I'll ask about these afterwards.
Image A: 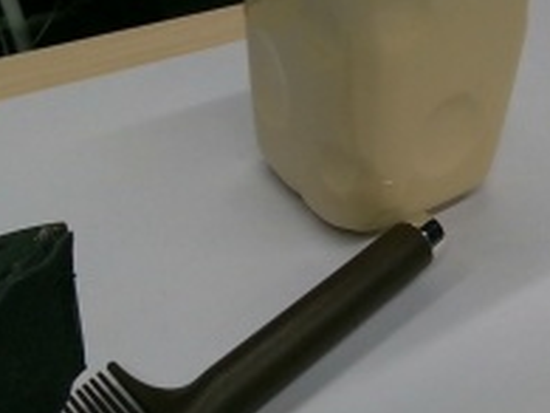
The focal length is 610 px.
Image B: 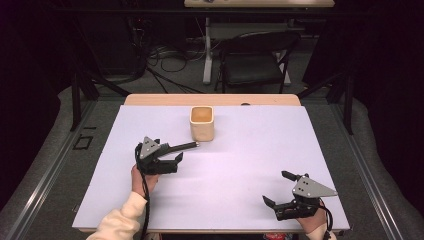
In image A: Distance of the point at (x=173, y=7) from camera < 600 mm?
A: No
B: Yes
A
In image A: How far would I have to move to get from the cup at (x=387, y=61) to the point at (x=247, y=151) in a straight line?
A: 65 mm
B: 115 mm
B
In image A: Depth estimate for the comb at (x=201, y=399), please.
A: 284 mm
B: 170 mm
B
